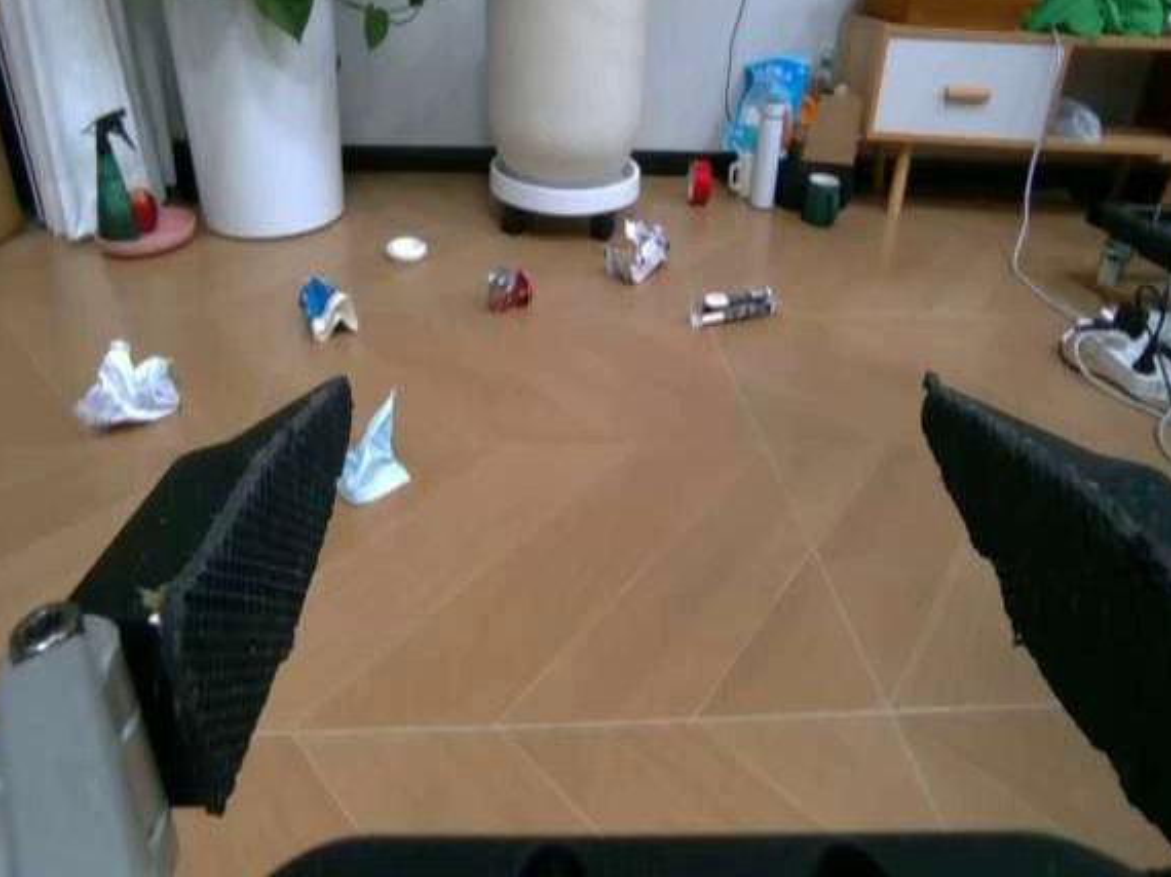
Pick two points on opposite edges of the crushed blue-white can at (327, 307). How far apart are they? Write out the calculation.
True size ≈ 10.3 cm
Edges: (314, 275), (336, 328)
Apparent size = √((336 − 314)² + (328 − 275)²) = 57 px
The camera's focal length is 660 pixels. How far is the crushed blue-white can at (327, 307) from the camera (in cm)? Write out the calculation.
Distance from the camera = focal length × true size ÷ apparent size = 660 × 10.3 ÷ 57 = 119.3 cm
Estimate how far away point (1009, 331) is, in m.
1.34
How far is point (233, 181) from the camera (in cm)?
153.3
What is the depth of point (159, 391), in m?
1.02
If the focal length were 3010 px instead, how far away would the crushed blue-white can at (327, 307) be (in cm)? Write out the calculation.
Distance from the camera = focal length × true size ÷ apparent size = 3010 × 10.3 ÷ 57 = 543.9 cm
